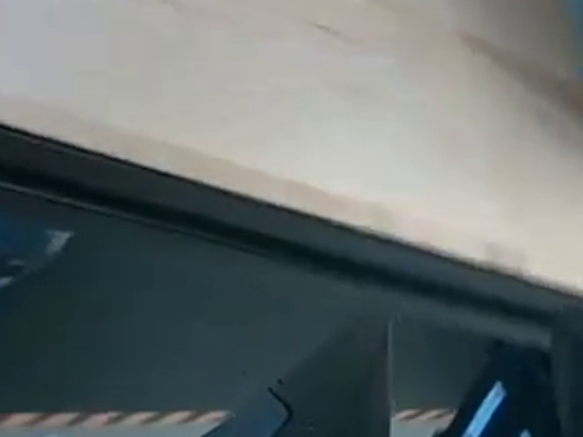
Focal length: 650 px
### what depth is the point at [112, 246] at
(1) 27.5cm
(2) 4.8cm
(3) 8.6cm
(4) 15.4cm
(4) 15.4cm

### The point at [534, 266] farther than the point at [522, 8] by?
3.2cm

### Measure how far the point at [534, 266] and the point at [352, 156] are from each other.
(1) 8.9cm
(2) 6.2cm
(2) 6.2cm

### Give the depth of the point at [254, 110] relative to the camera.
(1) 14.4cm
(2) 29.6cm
(1) 14.4cm

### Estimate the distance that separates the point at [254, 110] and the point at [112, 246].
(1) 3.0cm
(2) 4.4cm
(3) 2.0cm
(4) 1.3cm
(2) 4.4cm

